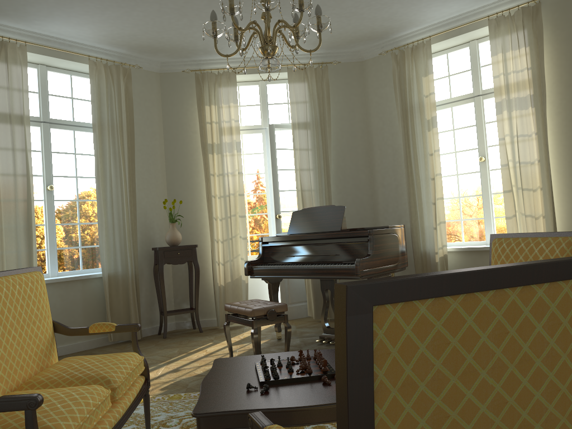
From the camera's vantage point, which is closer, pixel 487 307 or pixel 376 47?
pixel 487 307

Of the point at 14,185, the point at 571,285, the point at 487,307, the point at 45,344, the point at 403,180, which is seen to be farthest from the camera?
the point at 403,180

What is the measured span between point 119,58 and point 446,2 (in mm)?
3984

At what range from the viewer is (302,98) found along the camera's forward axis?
667cm

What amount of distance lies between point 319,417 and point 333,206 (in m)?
3.23

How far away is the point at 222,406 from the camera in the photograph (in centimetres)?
202

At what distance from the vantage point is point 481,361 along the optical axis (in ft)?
3.08

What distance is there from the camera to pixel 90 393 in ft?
6.91

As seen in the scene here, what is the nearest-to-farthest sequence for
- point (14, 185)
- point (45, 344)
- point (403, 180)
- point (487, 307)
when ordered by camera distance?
point (487, 307)
point (45, 344)
point (14, 185)
point (403, 180)

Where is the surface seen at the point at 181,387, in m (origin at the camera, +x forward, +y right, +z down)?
(3.99, -0.84, 1.40)

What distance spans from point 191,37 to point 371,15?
2.14m

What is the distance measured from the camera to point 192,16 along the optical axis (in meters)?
5.38

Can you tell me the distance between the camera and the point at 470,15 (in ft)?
19.0

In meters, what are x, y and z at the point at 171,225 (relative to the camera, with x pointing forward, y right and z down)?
(6.34, -1.46, 0.14)

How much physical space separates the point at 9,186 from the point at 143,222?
1.68 m

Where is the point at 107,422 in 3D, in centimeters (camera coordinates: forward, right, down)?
(217, -78, 91)

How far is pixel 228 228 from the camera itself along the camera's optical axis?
21.5 feet

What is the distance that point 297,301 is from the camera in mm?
6823

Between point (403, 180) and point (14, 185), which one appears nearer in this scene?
point (14, 185)

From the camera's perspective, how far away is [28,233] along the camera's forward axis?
5.13m

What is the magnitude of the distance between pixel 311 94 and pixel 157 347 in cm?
376

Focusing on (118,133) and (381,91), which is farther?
(381,91)

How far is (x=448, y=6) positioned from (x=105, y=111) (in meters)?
4.16
